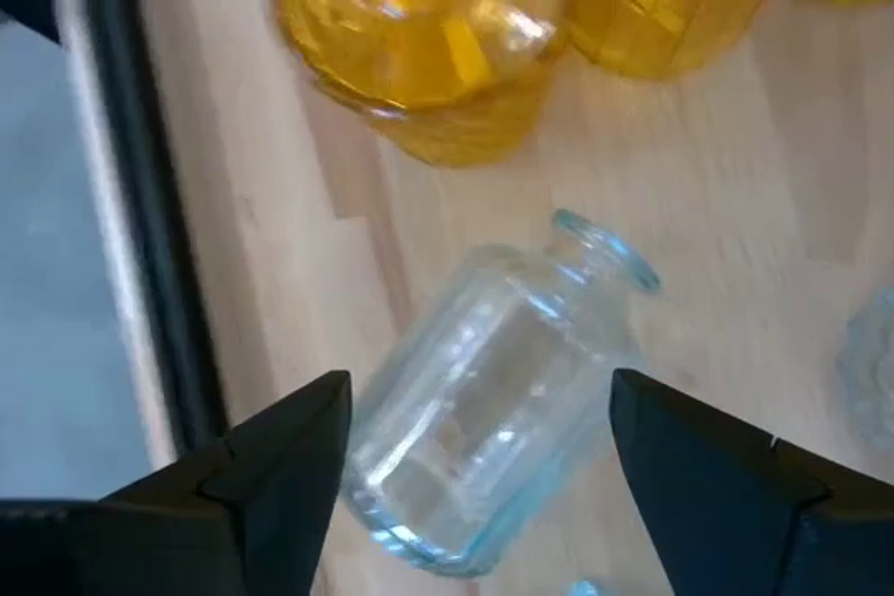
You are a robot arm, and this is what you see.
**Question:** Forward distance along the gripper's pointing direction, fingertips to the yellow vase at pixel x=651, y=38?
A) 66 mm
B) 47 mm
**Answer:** A)

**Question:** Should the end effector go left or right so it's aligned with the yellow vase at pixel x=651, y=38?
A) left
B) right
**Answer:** B)

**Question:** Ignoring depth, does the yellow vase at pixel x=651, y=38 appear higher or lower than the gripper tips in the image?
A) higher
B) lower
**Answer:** A)

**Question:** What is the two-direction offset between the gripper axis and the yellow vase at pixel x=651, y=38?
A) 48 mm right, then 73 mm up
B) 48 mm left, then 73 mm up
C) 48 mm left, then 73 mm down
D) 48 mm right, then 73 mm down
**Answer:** A)

